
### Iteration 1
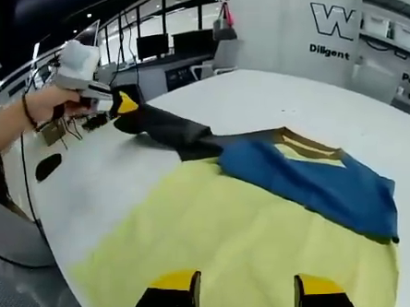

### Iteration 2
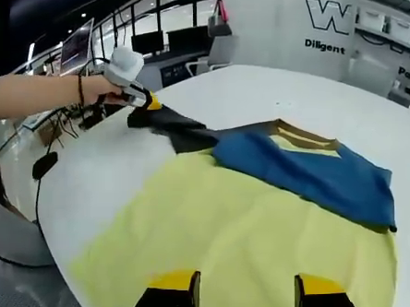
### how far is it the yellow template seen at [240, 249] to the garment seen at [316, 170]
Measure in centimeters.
~16.6 centimeters

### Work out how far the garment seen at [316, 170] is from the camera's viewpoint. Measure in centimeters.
~25.2 centimeters

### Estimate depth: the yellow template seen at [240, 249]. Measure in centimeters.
~17.9 centimeters

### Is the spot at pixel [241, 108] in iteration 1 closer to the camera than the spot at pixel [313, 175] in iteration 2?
no

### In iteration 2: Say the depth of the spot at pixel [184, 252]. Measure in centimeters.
~18.5 centimeters

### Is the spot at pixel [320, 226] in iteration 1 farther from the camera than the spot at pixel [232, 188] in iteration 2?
no

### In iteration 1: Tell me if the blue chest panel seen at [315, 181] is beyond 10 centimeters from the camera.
yes

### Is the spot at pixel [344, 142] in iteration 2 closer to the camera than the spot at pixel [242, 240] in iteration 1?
no

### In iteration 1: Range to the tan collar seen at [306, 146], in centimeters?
~33.4 centimeters

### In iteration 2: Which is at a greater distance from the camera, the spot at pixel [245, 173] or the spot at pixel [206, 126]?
the spot at pixel [206, 126]

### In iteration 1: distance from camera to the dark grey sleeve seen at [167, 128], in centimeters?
~38.9 centimeters

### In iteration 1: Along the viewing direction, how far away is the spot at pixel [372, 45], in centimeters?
~144.6 centimeters

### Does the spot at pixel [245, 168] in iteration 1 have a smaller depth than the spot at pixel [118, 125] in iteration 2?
yes

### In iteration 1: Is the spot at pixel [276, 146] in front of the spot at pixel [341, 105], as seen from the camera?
yes

